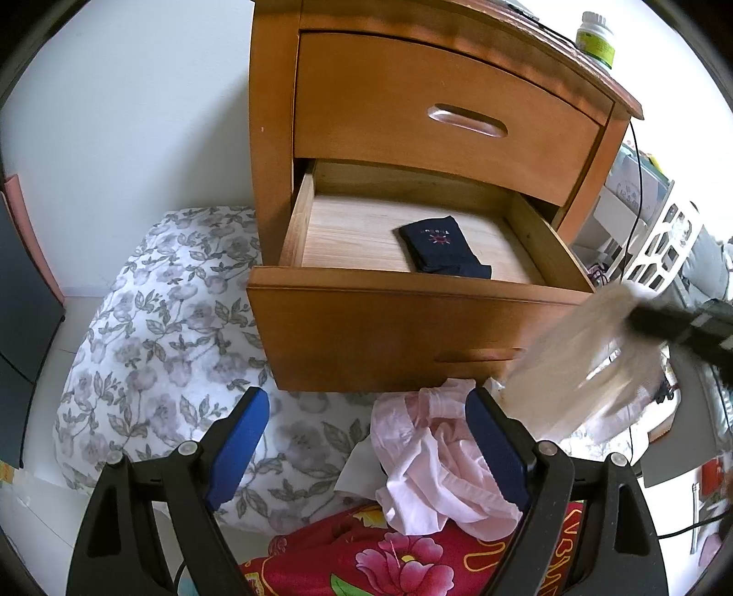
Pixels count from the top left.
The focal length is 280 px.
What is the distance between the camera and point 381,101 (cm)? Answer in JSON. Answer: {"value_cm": 22.0}
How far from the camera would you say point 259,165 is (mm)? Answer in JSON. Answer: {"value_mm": 260}
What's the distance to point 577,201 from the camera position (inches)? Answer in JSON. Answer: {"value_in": 11.8}
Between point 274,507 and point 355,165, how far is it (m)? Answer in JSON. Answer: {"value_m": 0.479}
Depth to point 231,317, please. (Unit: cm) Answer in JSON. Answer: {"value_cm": 44.0}
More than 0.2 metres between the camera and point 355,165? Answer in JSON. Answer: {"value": true}
